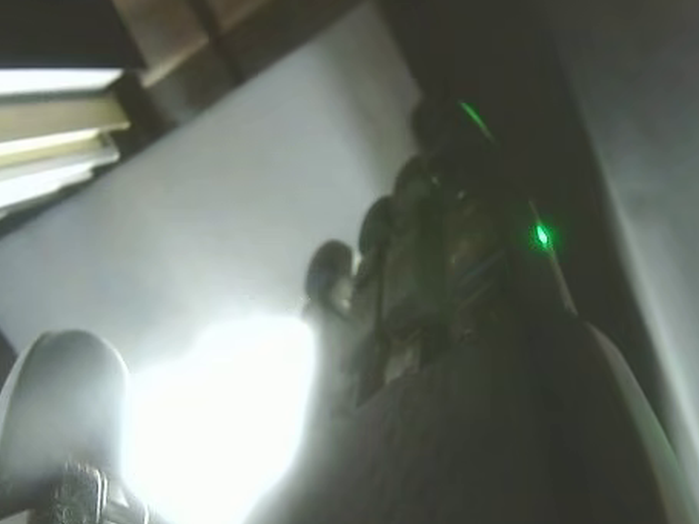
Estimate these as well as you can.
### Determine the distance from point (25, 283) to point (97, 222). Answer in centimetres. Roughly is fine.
13 centimetres

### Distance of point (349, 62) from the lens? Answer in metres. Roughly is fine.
0.38 metres

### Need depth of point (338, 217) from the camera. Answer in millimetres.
408 millimetres

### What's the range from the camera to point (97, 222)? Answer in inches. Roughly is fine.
19 inches

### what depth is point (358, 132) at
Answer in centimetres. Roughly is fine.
38 centimetres

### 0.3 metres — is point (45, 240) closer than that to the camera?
no

